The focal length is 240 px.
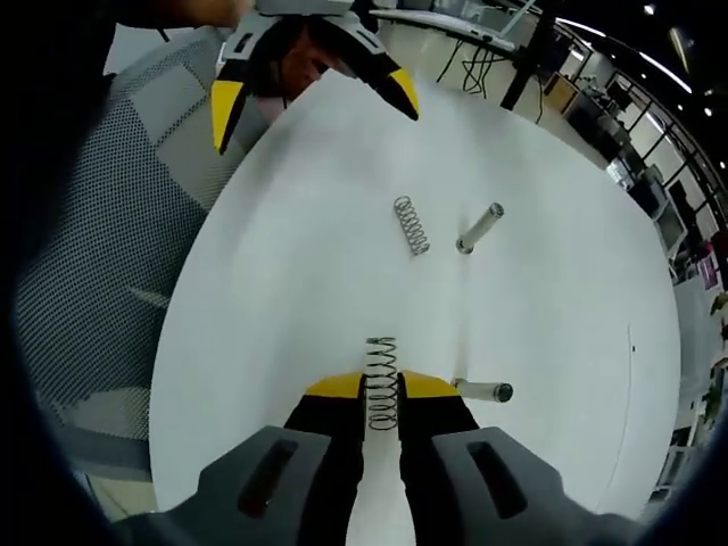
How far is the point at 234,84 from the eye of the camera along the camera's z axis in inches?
3.79

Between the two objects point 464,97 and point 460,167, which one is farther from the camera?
point 464,97

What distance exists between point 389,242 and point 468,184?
0.412 feet

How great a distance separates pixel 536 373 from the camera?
0.164 metres

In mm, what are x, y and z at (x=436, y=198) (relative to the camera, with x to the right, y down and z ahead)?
(61, -69, 225)

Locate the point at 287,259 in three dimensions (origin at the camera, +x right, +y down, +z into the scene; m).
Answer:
(-0.067, -0.007, 0.177)

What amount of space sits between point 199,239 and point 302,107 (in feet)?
0.744

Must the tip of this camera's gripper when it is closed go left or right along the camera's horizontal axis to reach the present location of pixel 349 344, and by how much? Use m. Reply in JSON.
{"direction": "left", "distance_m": 0.021}

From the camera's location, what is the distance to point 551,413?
0.487ft

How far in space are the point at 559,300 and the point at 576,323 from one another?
0.038 m

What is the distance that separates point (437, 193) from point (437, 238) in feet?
0.178

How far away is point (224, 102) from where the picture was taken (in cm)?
9.8

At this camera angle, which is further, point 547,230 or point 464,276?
point 547,230

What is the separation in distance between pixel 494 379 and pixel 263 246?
8.35 inches

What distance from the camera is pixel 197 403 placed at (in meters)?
0.120

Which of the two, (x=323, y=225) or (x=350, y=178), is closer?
(x=323, y=225)

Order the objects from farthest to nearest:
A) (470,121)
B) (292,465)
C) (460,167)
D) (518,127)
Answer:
(518,127) → (470,121) → (460,167) → (292,465)

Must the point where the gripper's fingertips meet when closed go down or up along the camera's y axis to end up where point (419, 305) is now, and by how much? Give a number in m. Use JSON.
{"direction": "up", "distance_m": 0.034}

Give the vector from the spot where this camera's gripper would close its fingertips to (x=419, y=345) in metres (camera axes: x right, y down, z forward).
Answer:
(0.028, -0.007, 0.039)

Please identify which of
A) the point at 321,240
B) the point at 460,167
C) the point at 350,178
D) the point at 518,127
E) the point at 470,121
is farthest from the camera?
the point at 518,127

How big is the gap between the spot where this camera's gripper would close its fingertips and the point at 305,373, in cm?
5.4

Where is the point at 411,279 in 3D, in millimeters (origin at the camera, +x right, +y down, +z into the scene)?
(29, 8, 185)

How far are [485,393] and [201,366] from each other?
18.9 cm

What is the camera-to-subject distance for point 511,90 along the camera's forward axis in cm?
40.7

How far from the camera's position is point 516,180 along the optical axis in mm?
268

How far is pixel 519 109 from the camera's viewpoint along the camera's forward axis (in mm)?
2332

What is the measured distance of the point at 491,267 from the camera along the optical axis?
201mm
